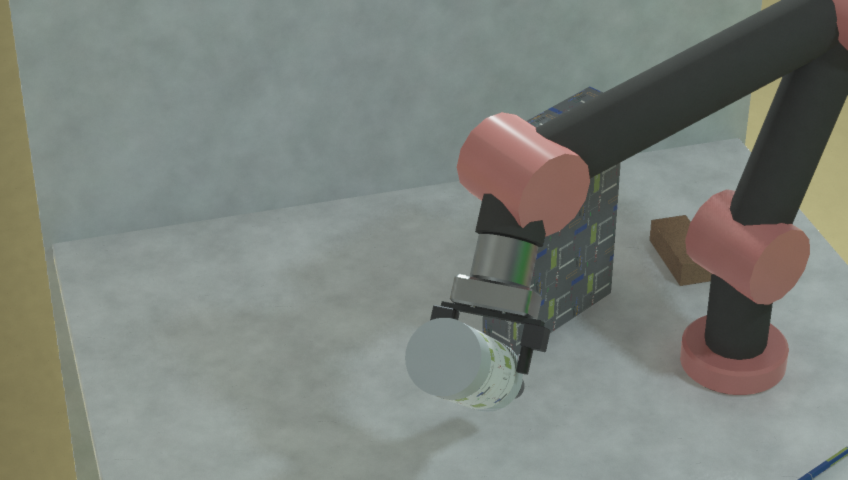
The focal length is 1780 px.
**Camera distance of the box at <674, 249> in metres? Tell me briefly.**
Depth: 2.29 m.

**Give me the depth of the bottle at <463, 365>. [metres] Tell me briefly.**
Depth: 1.71 m.

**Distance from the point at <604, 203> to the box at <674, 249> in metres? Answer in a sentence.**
My estimate is 0.17 m.

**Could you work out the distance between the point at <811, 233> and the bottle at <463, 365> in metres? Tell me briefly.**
Just about 0.84 m.

